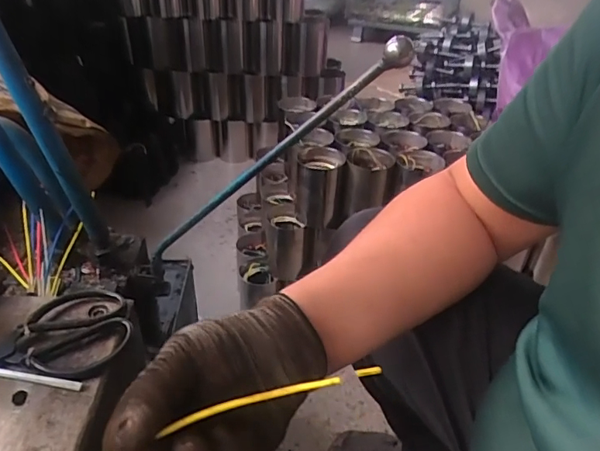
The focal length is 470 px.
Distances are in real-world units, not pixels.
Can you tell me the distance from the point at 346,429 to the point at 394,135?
0.586 metres

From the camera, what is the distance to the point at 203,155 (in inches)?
72.03

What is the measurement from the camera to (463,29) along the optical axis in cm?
164.5

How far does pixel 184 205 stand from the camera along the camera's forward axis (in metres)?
1.580

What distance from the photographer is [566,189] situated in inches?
11.83

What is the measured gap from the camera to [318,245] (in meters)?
0.997

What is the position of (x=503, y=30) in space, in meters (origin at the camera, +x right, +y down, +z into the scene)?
(0.667, -0.639, 1.566)

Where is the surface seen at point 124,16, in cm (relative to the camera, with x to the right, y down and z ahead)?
(-57.1, -67.8, 151.5)

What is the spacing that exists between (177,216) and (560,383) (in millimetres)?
1353

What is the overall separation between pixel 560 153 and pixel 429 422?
1.083 feet

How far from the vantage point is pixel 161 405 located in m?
0.254

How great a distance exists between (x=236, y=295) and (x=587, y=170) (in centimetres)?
96.7

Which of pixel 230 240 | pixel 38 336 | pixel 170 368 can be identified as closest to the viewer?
pixel 170 368

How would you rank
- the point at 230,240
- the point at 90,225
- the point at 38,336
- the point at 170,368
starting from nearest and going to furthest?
the point at 170,368 → the point at 38,336 → the point at 90,225 → the point at 230,240

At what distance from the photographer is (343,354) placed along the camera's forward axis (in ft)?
1.142

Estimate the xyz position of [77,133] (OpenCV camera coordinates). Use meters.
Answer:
(-0.486, -0.202, 1.022)

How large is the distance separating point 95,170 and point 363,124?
0.680 metres

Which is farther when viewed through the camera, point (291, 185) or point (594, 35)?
point (291, 185)

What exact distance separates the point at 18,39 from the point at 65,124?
70.1 cm

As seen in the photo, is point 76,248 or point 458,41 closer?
point 76,248

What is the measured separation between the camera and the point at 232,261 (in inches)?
50.22

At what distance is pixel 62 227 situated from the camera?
0.633 metres

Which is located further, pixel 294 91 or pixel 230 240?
pixel 294 91
